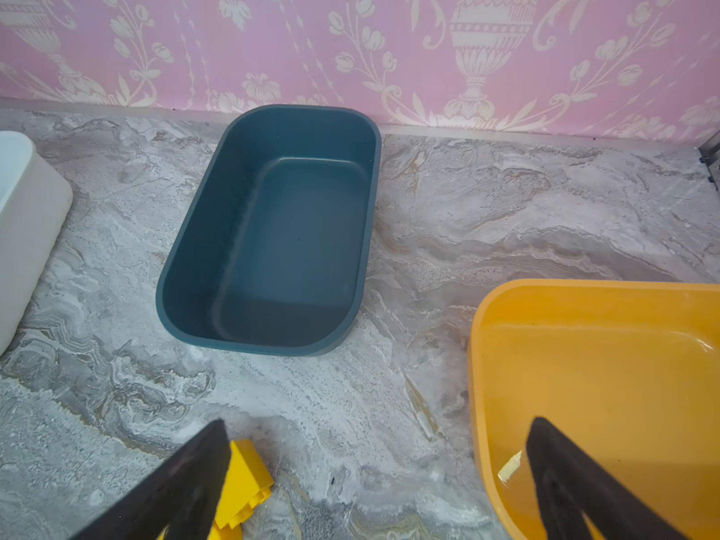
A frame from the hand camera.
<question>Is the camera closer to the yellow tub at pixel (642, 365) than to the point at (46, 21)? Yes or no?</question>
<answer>yes</answer>
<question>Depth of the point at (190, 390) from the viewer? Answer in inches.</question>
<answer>10.9 in</answer>
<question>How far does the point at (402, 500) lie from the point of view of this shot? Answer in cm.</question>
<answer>23.1 cm</answer>
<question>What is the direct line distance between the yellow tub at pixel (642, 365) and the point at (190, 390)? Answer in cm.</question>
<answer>39.6 cm</answer>
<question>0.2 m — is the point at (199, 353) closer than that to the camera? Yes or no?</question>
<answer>no</answer>
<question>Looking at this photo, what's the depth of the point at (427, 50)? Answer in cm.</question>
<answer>33.3 cm</answer>
